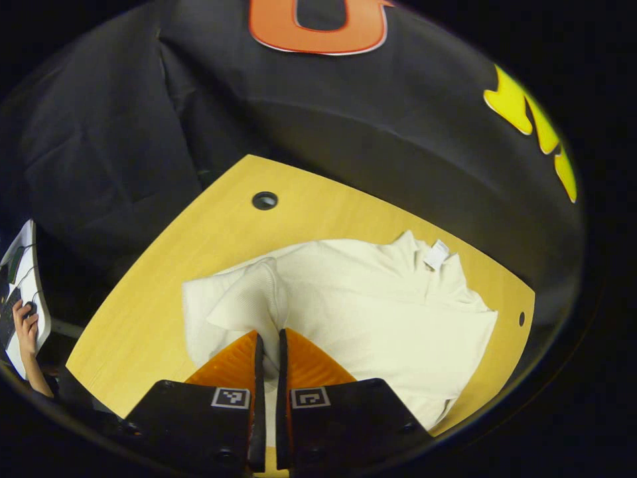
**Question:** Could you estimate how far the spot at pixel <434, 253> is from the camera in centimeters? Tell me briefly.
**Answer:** Close to 38.7 cm.

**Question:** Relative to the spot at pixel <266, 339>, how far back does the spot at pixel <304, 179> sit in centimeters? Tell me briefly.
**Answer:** By about 37.1 cm.

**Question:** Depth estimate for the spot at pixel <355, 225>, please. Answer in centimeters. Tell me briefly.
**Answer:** 42.1 cm from the camera.

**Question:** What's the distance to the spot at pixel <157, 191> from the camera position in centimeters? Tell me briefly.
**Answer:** Depth: 57.3 cm.

